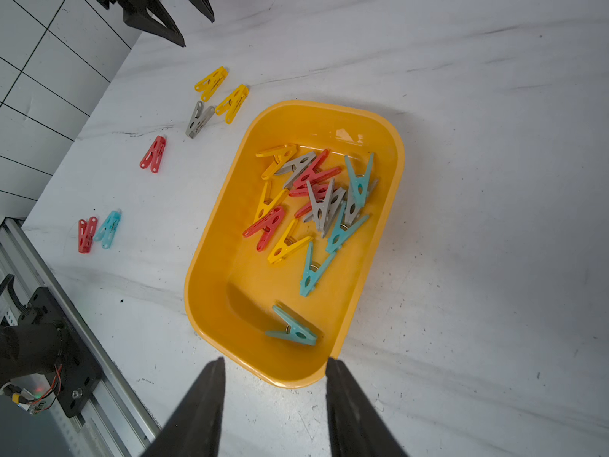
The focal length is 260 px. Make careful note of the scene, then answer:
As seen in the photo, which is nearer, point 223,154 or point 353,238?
point 353,238

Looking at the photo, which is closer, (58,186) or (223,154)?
(223,154)

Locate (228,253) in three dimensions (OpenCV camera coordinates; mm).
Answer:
(-93, 29, 301)

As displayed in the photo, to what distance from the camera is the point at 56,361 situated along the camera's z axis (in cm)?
33.1

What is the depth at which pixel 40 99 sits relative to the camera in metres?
0.440

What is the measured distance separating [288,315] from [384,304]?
0.100 meters

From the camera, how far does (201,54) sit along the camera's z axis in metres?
0.424

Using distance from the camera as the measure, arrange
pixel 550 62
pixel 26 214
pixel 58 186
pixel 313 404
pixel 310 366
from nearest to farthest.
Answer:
pixel 310 366
pixel 313 404
pixel 550 62
pixel 58 186
pixel 26 214

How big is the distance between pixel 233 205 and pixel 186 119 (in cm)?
21.3

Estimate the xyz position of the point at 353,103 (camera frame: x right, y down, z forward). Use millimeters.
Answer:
(60, -146, 331)

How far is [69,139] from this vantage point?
497mm

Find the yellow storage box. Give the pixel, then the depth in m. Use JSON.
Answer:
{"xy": [315, 106], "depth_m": 0.268}

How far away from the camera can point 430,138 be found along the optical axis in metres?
0.298

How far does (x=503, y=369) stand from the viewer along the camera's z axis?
237 mm

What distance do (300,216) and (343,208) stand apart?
50 mm

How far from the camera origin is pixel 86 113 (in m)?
0.505

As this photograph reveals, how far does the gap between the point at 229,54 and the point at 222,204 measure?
27.7cm

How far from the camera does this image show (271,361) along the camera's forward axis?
239mm
